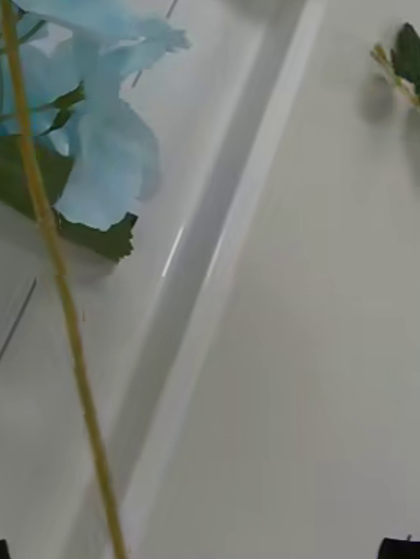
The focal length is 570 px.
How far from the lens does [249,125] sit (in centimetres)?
27.3

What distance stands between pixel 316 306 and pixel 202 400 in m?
0.088

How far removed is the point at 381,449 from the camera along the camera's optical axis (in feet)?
1.042

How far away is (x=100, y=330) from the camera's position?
0.778 feet

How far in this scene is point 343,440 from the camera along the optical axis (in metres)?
0.305

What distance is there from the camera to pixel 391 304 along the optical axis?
0.344 m

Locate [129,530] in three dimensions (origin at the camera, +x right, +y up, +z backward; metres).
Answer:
(-0.028, -0.089, -0.199)

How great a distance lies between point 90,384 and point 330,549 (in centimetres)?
15.6

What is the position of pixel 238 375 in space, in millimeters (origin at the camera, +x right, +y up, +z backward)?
(14, -47, -279)

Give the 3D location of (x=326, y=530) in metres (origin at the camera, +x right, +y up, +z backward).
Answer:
(0.059, -0.127, -0.289)

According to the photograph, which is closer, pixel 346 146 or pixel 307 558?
pixel 307 558

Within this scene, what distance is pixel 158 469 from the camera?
20.9 centimetres

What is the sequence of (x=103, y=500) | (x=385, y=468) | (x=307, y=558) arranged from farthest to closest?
(x=385, y=468) → (x=307, y=558) → (x=103, y=500)

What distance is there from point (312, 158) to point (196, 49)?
0.092 meters

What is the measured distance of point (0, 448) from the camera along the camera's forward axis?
8.21 inches

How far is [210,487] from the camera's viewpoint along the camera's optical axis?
0.261m

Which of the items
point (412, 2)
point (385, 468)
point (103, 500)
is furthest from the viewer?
point (412, 2)

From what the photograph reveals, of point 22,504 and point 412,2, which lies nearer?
point 22,504

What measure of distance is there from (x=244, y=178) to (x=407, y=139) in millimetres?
181

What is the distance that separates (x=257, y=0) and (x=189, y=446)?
24.2cm

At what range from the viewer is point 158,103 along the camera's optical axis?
0.898 feet

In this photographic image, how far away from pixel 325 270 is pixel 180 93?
0.125m

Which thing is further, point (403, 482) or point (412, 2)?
point (412, 2)
